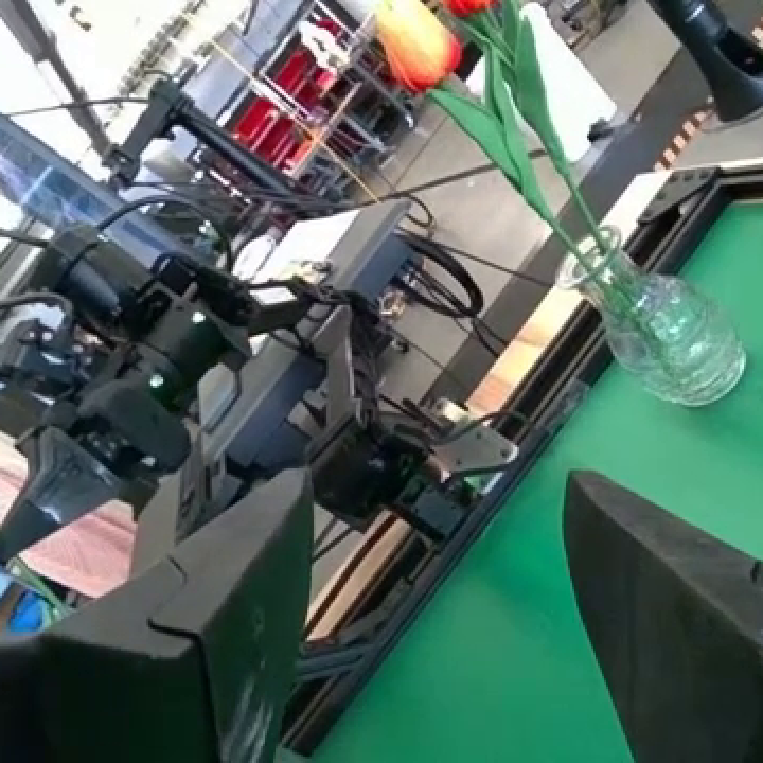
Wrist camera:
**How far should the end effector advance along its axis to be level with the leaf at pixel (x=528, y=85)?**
302 millimeters.

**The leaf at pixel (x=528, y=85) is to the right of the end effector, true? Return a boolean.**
True

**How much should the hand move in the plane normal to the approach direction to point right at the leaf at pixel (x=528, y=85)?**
Right: 70 millimeters, then up: 78 millimeters.

